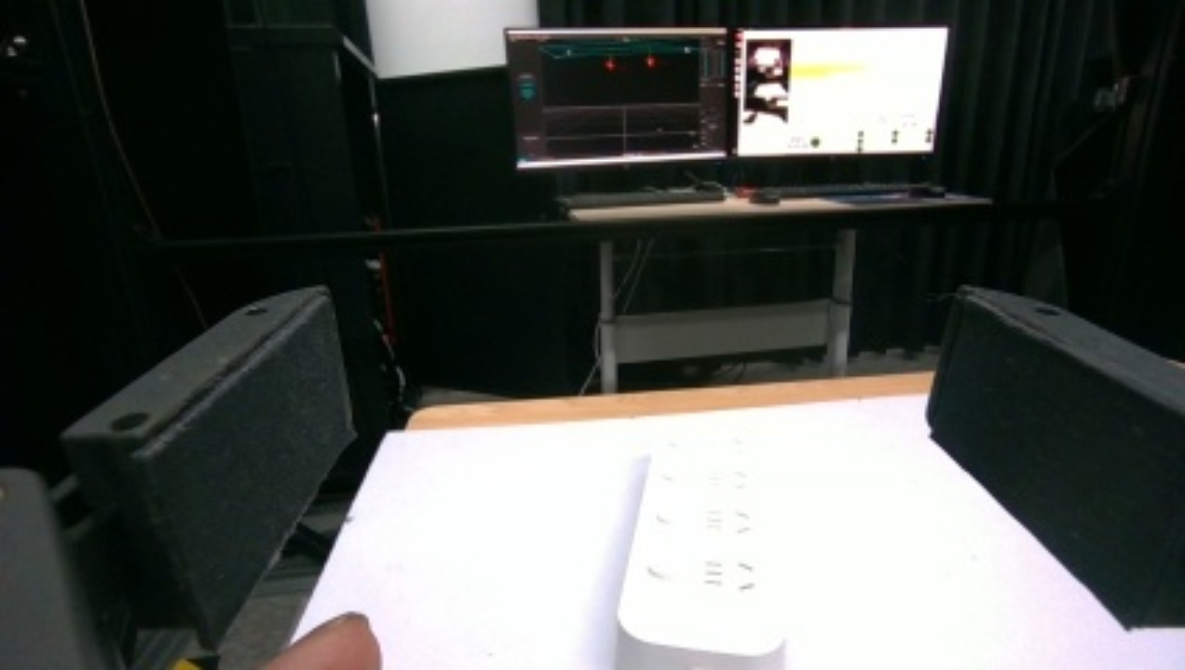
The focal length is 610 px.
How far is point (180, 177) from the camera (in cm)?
117.9
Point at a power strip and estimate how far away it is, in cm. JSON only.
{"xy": [702, 621], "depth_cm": 24.7}
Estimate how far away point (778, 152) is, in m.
1.86
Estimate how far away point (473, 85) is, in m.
1.99
